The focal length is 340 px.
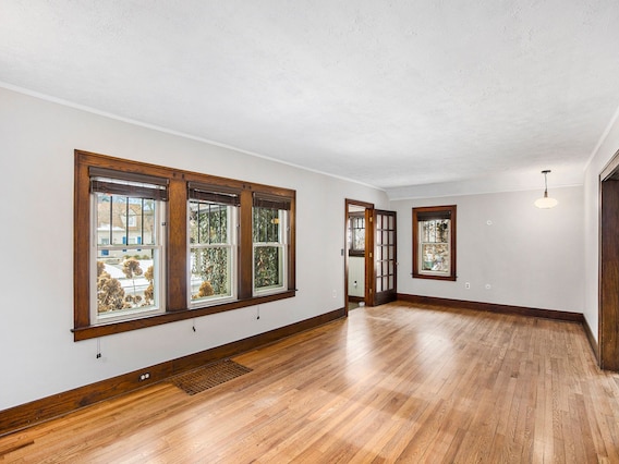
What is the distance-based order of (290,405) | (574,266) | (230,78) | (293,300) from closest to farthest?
(230,78) → (290,405) → (293,300) → (574,266)

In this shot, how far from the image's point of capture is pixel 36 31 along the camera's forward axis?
1.85 metres

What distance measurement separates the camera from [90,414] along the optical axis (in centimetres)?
279

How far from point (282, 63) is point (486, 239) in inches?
250

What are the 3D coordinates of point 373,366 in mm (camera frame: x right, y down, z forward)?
(743, 1580, 3955)

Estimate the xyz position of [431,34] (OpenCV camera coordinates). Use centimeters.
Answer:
(67, -110, 188)

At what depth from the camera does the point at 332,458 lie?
2298 millimetres

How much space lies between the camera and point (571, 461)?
2.30 m

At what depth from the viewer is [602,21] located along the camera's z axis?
5.83 ft

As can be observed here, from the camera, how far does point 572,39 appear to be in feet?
6.38

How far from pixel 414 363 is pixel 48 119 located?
444 cm

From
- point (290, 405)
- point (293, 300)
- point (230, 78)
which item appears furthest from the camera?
point (293, 300)

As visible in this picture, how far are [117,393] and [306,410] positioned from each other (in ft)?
5.84

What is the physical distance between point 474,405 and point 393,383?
0.75m

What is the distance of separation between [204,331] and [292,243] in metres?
1.86

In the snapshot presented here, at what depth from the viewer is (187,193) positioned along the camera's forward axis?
372 centimetres

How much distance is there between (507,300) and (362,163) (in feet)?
14.2

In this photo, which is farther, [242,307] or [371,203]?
[371,203]

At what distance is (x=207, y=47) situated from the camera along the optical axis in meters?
2.00

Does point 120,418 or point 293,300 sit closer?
point 120,418

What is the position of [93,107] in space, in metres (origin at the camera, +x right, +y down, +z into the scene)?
(-1.91, -1.10, 2.94)

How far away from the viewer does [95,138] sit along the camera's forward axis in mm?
3018
